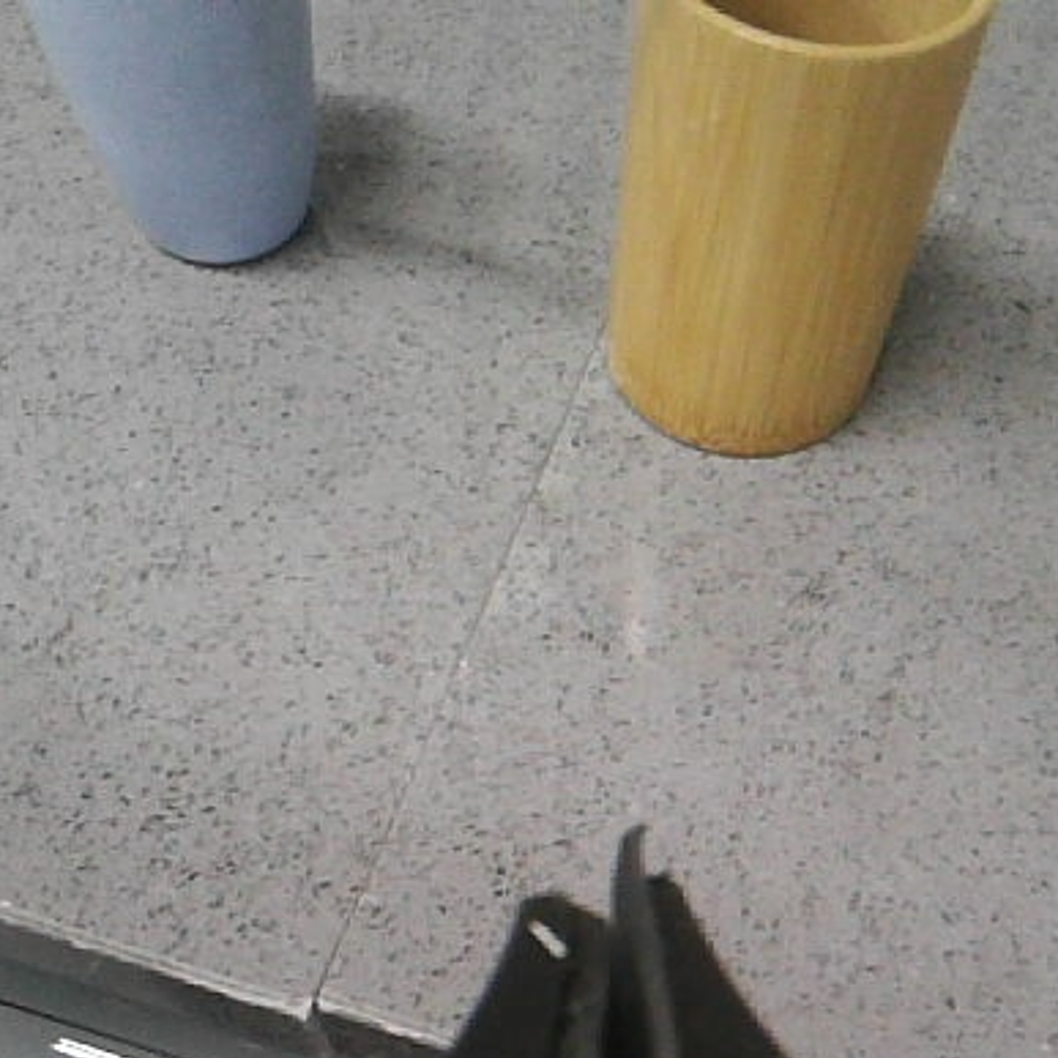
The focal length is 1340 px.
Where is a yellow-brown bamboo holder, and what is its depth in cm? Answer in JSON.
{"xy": [791, 121], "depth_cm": 29.3}
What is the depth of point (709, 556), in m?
0.370
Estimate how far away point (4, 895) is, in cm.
31.0
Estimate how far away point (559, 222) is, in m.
0.441
